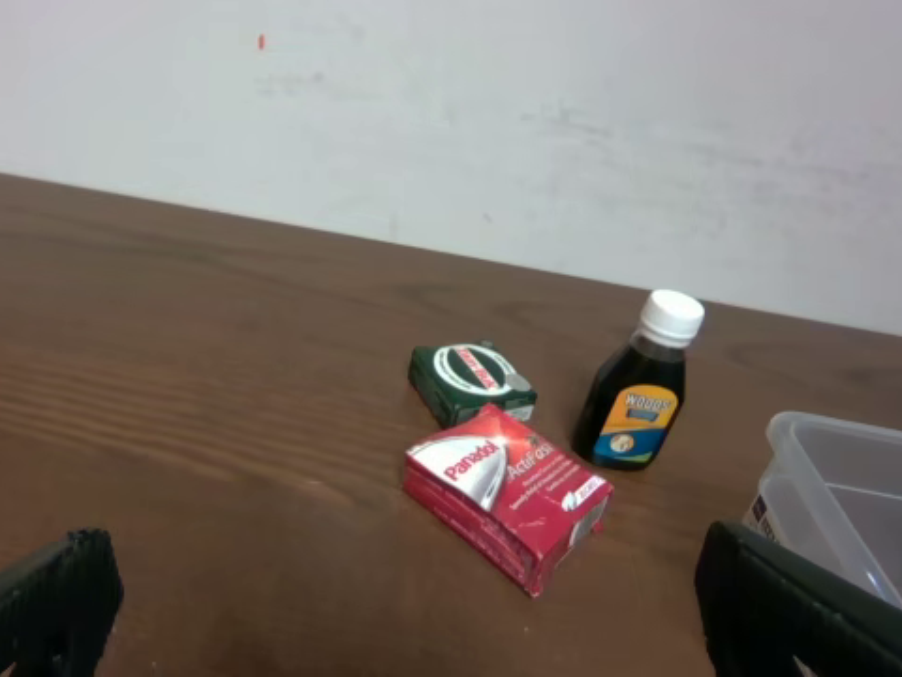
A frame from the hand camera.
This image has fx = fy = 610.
Q: In order to align with the dark green Zam-Buk ointment box at <466, 378>, should the arm translate left or right?
A: right
